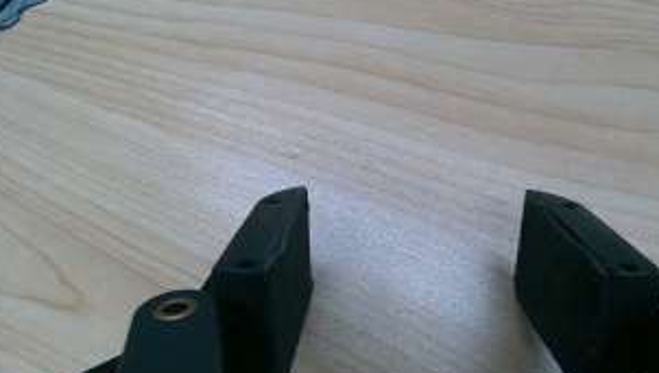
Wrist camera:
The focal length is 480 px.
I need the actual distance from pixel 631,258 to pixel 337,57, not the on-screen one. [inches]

4.1 in.

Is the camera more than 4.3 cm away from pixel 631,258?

Yes.

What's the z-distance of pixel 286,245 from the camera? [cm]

7.7 cm.

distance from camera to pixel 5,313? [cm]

11.1 cm.

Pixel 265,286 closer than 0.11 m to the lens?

Yes.

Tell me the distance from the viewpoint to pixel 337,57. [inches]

5.8 in.

